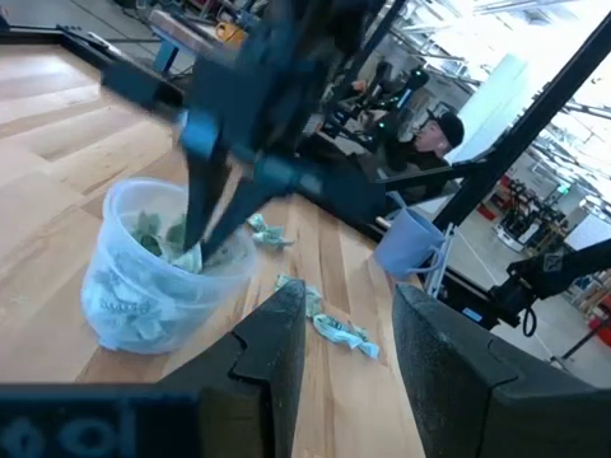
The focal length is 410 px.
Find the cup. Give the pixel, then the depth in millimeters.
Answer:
[149, 280], 247 millimeters

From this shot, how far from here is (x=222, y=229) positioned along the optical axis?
0.904 feet

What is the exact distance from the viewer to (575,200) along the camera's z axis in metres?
4.151

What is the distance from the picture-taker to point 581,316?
13.268 ft

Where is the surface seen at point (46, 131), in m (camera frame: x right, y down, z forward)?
(-0.275, -0.103, 0.443)

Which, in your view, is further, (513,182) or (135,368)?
(513,182)

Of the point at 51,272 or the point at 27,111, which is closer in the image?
the point at 51,272

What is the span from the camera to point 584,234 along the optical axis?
4088 mm

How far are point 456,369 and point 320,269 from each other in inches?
19.02

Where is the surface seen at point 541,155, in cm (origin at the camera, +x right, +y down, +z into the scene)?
(252.5, -78.1, 431.5)

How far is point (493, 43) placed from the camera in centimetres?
417.0

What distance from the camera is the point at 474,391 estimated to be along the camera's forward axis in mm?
67

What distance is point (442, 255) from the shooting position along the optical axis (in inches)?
29.72

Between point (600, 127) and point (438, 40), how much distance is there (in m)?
1.891

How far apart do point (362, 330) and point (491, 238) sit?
4193mm

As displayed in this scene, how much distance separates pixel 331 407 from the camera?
0.343 metres

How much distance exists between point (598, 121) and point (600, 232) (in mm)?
1138

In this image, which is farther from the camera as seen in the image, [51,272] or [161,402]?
[51,272]
